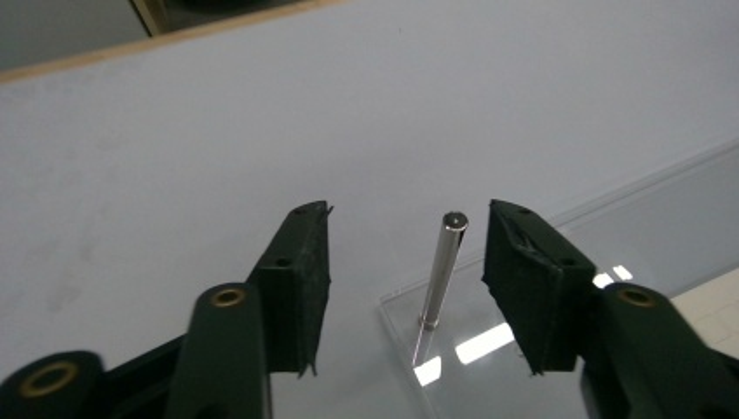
the paper seen at (710, 301) z distance from camera	146 mm
the spot at pixel (54, 88) z distance from camera	242 mm
the spot at pixel (422, 63) z distance from camera	244 mm
the spot at pixel (325, 400) z distance from camera	131 mm
the spot at pixel (117, 234) z distance from camera	174 mm
